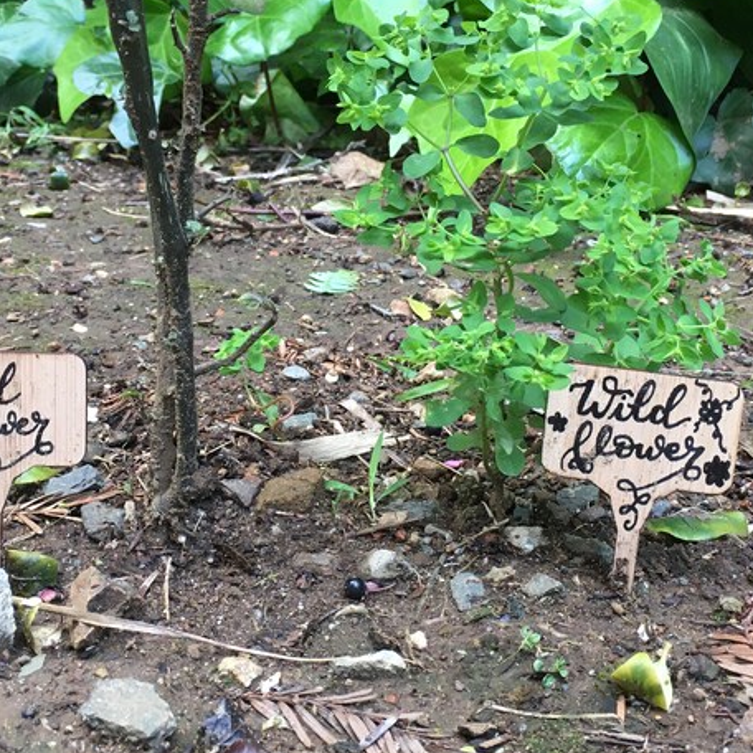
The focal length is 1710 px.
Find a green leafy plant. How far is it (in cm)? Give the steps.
Location: (529, 203)
Edges: (499, 0), (499, 501)
Apparent size = 501 - 0 = 501 px
Real size: about 15.7 cm
Distance = focal length * real size / apparent size = 1710 * 15.7 / 501 = 53.6 cm
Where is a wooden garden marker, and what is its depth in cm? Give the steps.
Location: (641, 443)
Edges: (542, 453), (737, 433)
Apparent size = sqrt((737 - 542)^2 + (453 - 433)^2) = 196 px
Real size: about 6.1 cm
Distance = focal length * real size / apparent size = 1710 * 6.1 / 196 = 53.2 cm
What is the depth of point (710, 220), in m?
0.898
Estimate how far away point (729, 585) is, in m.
0.545
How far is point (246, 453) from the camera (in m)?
0.602
